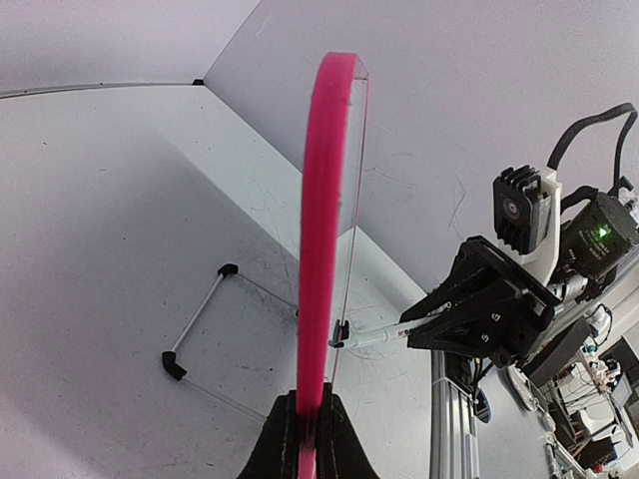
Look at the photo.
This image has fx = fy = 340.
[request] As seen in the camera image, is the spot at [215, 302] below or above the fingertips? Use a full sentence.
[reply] The spot at [215, 302] appears above the fingertips in the camera image.
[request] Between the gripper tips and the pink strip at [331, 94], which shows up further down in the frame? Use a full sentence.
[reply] The gripper tips are further down in the frame.
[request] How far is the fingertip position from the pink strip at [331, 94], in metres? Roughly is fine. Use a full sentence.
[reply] The distance separating the pink strip at [331, 94] from the fingertips is 0.08 m.
